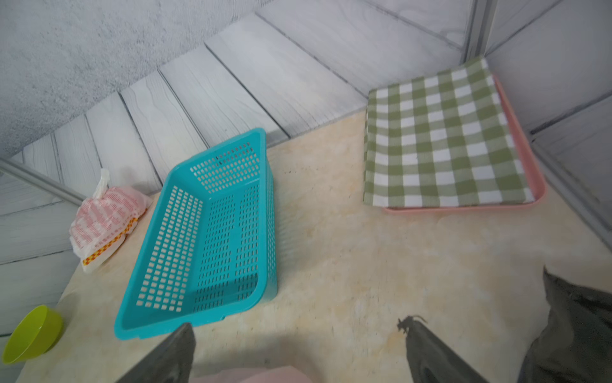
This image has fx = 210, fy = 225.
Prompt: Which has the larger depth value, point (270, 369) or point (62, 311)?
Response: Point (62, 311)

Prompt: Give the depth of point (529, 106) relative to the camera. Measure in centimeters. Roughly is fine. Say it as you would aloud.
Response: Thirty-four centimetres

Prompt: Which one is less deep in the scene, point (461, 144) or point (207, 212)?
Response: Point (461, 144)

